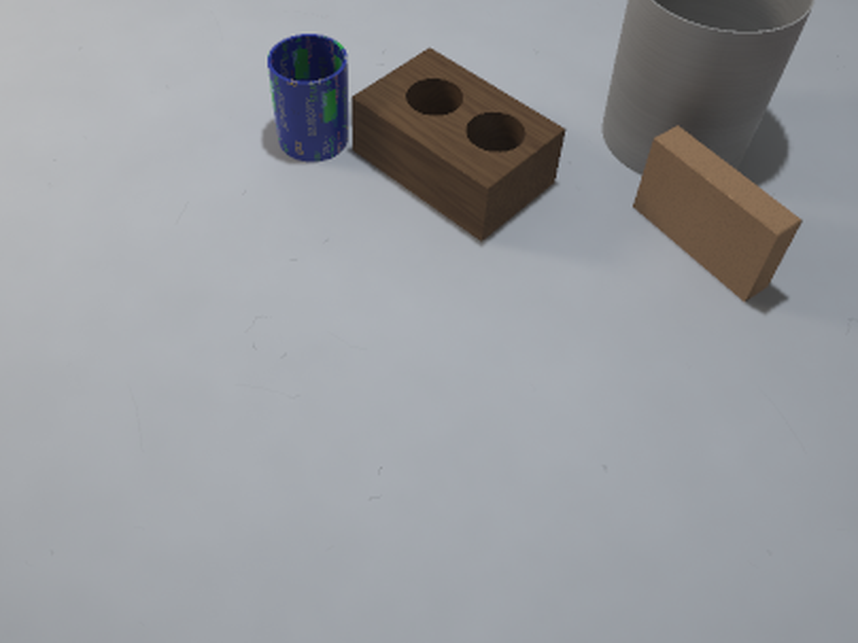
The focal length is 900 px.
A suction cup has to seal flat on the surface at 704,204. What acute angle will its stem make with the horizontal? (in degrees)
approximately 0 deg

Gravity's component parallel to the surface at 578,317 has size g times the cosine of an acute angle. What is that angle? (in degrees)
approximately 90 deg

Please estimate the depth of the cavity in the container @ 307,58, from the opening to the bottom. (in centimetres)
approximately 5.9 cm

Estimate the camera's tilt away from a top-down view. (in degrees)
approximately 36 deg

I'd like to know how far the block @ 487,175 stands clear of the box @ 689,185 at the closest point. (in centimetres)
approximately 4.9 cm

